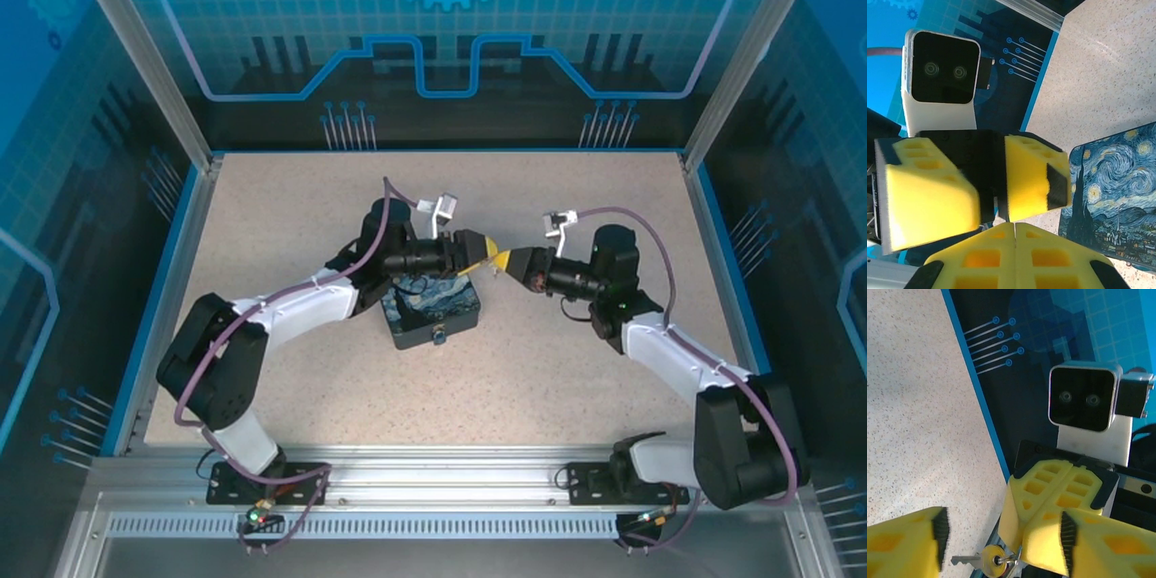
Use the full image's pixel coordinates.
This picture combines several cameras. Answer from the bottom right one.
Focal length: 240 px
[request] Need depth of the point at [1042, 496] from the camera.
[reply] 4.5in
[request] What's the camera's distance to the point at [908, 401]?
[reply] 14.3in
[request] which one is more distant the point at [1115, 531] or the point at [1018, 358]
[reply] the point at [1018, 358]
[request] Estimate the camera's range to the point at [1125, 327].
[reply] 20.9in
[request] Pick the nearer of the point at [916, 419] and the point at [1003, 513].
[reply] the point at [1003, 513]
